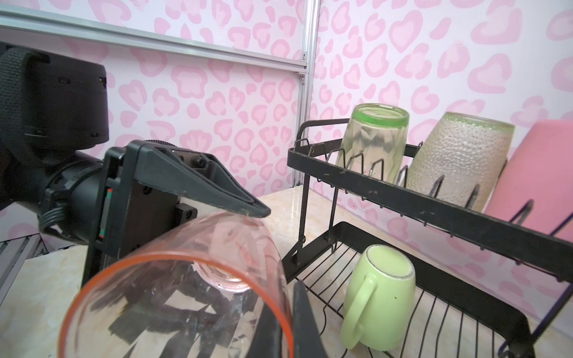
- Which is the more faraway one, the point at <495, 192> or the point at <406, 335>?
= point at <406, 335>
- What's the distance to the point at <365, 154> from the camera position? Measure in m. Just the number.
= 0.229
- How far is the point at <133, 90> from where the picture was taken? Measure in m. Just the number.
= 0.465
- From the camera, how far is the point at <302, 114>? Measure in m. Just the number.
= 0.741
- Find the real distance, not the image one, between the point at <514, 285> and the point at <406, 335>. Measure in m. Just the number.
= 0.282
